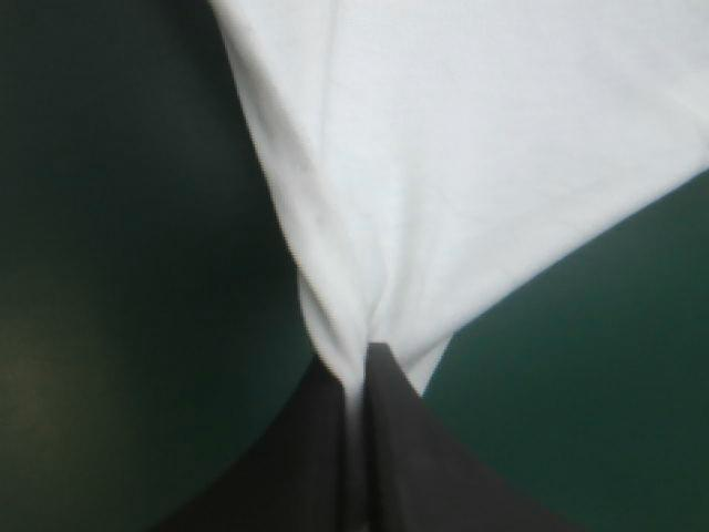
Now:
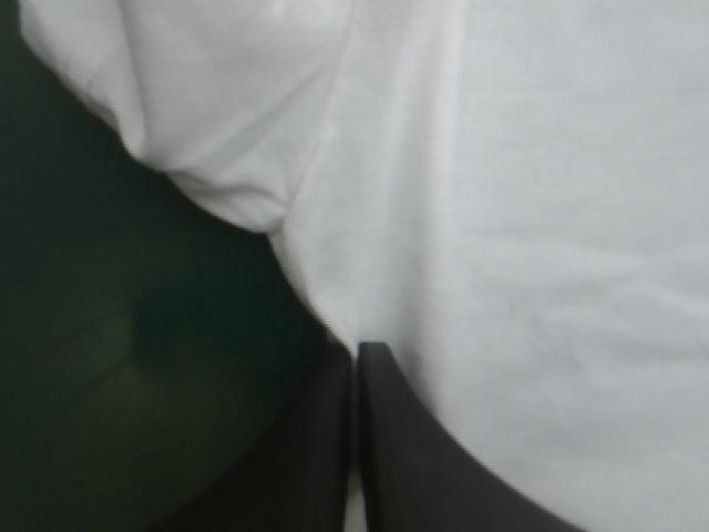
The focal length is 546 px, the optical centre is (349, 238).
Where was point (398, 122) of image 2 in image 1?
out of view
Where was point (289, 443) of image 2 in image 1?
on the gripper
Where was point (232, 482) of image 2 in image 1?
on the gripper
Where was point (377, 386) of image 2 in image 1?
on the gripper
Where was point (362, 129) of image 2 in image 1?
out of view
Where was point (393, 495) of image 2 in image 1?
on the gripper
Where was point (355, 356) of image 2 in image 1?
on the gripper
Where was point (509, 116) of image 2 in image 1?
out of view
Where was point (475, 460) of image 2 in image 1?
on the gripper
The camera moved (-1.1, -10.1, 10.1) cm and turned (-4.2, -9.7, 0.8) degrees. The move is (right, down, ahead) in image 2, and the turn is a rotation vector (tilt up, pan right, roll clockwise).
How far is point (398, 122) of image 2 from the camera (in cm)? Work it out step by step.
Match in image 1: out of view, so can't triangulate
Depth by eye ≈ 12.9 cm
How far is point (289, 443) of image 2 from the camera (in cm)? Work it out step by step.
Match in image 1: it moves with the camera, so can't triangulate
Depth by eye ≈ 7.8 cm
